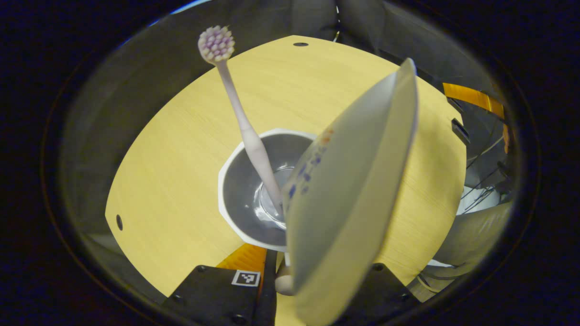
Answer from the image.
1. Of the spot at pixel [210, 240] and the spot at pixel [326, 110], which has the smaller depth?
the spot at pixel [210, 240]
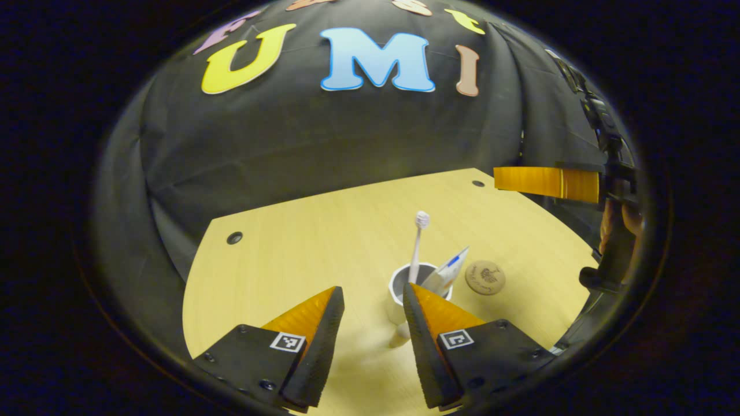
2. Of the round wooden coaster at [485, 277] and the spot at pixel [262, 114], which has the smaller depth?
the round wooden coaster at [485, 277]
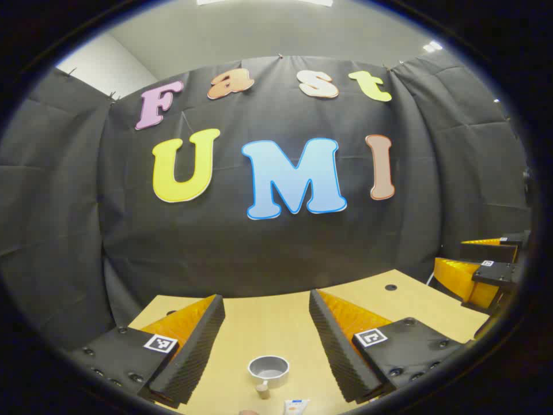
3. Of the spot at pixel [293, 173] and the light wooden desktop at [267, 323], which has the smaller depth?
the light wooden desktop at [267, 323]
